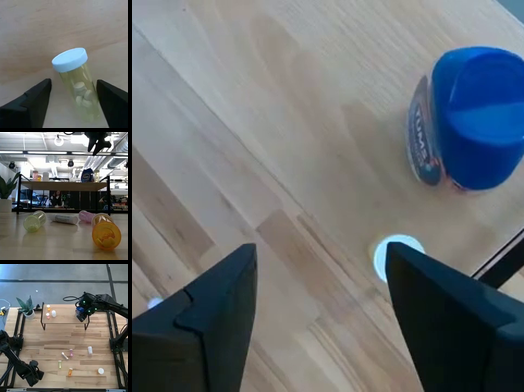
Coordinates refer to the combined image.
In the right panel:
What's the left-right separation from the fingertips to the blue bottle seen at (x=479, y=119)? right: 0.069 meters
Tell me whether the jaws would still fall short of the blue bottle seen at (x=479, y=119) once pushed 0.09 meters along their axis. no
